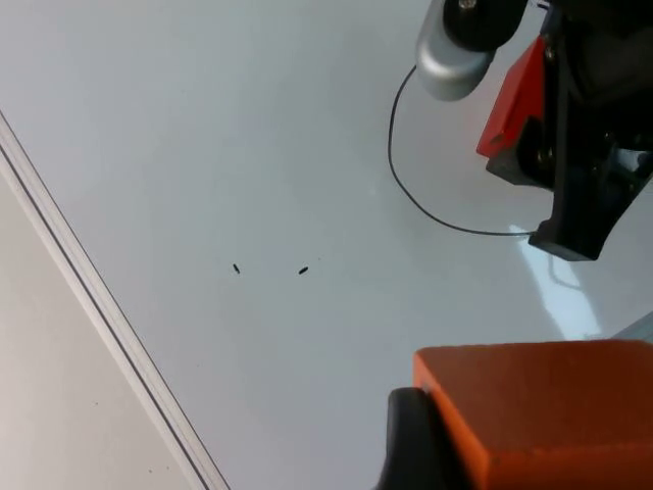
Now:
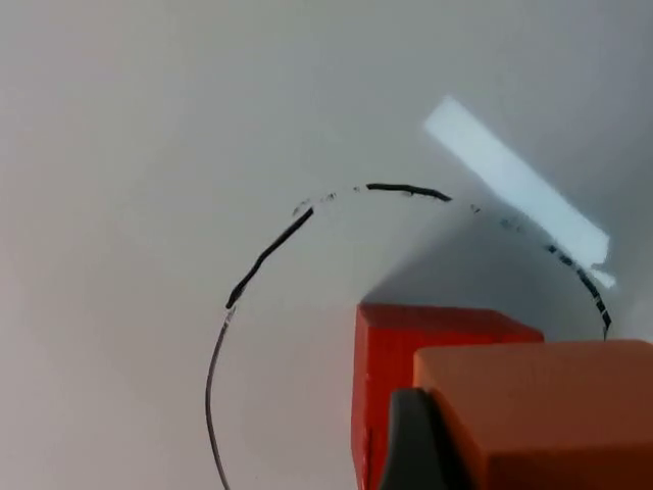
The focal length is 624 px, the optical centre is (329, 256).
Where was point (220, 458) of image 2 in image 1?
[389, 140]
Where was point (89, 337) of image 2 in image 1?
[336, 41]
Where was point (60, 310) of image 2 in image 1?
[325, 20]
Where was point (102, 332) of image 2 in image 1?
[345, 40]
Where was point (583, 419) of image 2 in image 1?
on the gripper
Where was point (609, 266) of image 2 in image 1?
out of view
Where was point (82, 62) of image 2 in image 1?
out of view
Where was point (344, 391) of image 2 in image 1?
[478, 125]
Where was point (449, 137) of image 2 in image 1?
out of view
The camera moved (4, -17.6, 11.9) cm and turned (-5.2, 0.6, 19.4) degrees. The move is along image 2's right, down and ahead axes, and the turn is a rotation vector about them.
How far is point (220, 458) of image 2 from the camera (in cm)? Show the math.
Match in image 1: (389, 140)
Lens distortion: small
With the camera's turn undone = (389, 140) rotated by (5.2, -0.6, -19.4) degrees = (331, 69)
Shift in y = 69 - 458 = -389 px
Pixels from centre = 69 - 256 = -187 px
Depth = (focal length * move down - pixels from centre * move ahead) / shift = (624 * (-17.6) - (-187) * 11.9) / (-389) = (-10982.4 - (-2225.3)) / (-389) = -8757.1 / (-389) = 22.5 cm
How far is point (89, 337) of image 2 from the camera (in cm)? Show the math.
Match in image 1: (336, 41)
Lens distortion: small
With the camera's turn undone = (336, 41) rotated by (5.2, -0.6, -19.4) degrees = (246, -12)
Shift in y = -12 - 337 = -349 px
Pixels from centre = -12 - 256 = -268 px
Depth = (focal length * move down - pixels from centre * move ahead) / shift = (624 * (-17.6) - (-268) * 11.9) / (-349) = (-10982.4 - (-3189.2)) / (-349) = -7793.2 / (-349) = 22.3 cm
